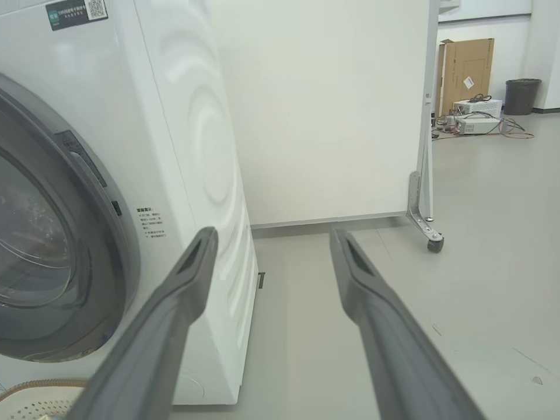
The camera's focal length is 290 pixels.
[INFO] viewer distance to the cardboard box seen at column 464, row 70: 2.532 m.
[INFO] depth reading for the washing machine seen at column 193, row 145: 0.442 m.
[INFO] the dark bin seen at column 523, row 96 minus the point at column 369, row 66 depth: 1.497 m.
[INFO] depth reading for the point at column 275, row 172: 0.975 m.
[INFO] camera-to-point at column 117, row 230 distance: 0.331 m.
[INFO] depth of the point at column 342, row 122: 0.924 m.
[INFO] farther item, the point at column 345, row 200 vs the point at column 315, row 354: The point at column 345, row 200.
[INFO] estimated depth of the point at column 394, row 117: 0.926 m.
